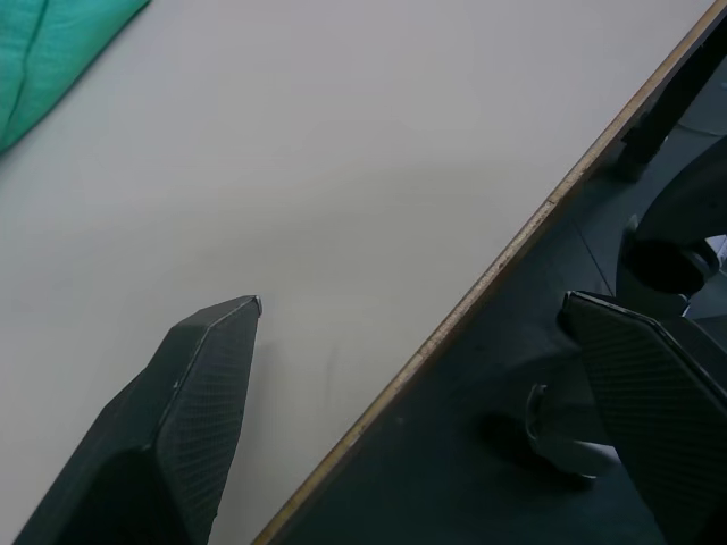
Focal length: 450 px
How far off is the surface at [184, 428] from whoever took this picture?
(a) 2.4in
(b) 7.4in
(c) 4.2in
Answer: a
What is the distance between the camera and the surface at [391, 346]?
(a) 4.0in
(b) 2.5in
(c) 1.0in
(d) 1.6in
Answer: a
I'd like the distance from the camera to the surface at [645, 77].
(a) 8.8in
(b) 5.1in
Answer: b
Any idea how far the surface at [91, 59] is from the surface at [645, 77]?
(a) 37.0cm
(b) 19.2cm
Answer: b
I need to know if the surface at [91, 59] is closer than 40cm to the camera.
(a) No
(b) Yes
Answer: b
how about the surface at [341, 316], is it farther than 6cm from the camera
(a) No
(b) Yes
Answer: b
